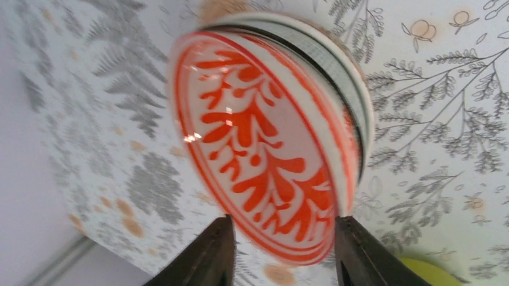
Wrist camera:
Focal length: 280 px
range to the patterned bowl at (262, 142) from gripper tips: 9cm
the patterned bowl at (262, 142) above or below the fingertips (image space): above
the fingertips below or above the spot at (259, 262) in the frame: above
